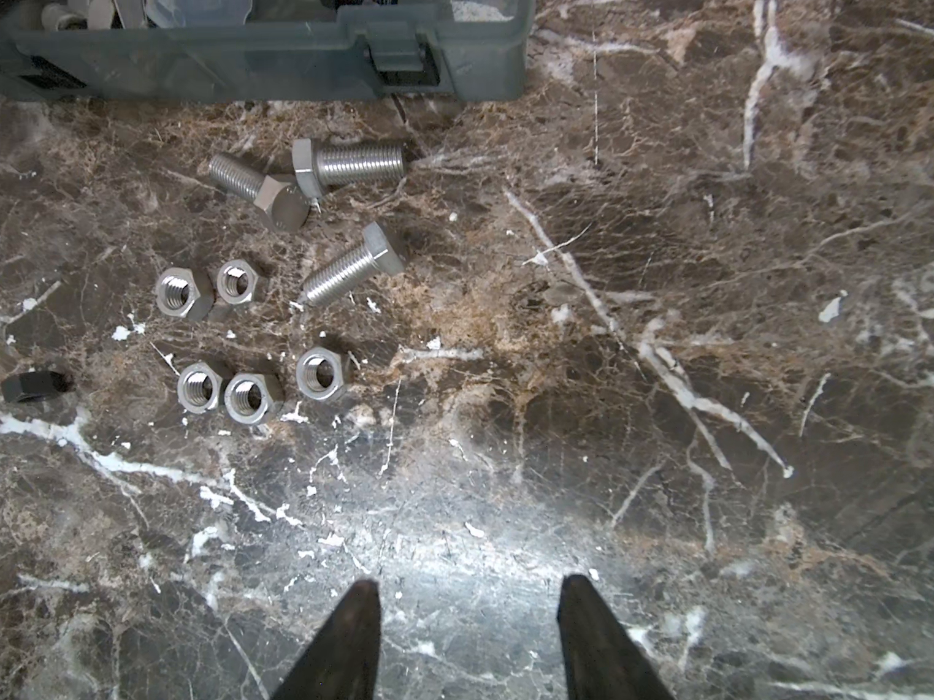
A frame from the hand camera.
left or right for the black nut left
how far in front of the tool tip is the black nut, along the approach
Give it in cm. 12.8
